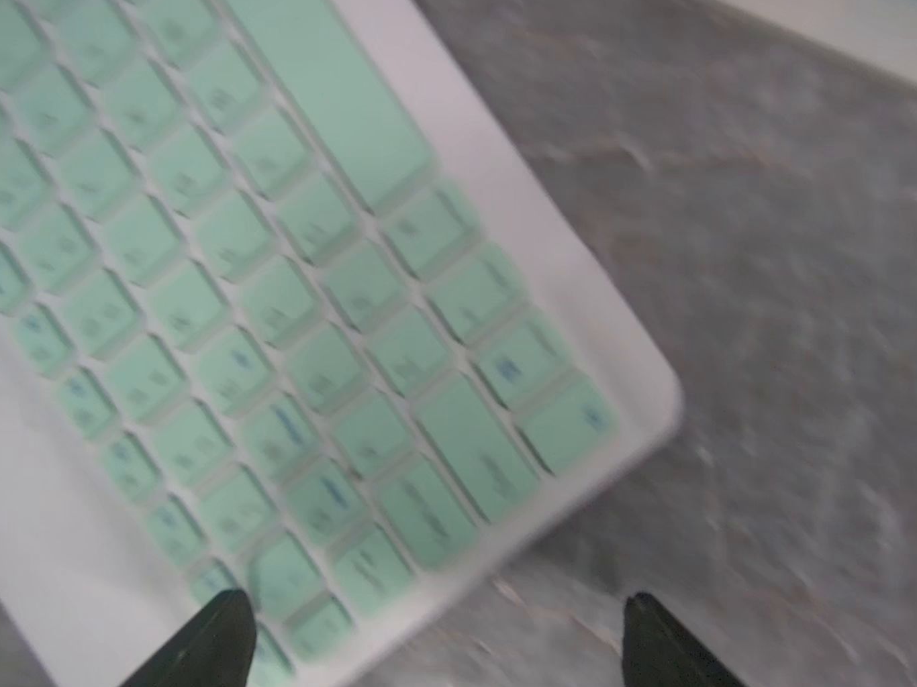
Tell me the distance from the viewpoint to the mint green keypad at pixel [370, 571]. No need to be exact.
10 centimeters
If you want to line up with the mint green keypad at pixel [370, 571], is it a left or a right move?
left
